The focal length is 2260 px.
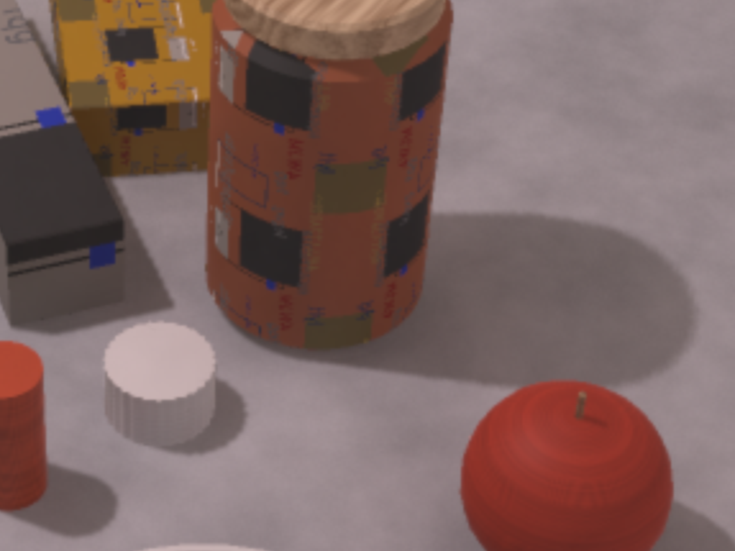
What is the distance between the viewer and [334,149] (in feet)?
2.503

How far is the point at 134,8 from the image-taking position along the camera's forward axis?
36.29 inches

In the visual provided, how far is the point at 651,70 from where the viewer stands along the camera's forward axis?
97.4cm

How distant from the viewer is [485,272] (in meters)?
0.872

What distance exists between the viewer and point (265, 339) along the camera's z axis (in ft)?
2.745

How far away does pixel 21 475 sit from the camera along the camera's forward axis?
75.6 centimetres

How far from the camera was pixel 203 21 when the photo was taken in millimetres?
918

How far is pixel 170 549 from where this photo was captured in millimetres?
721
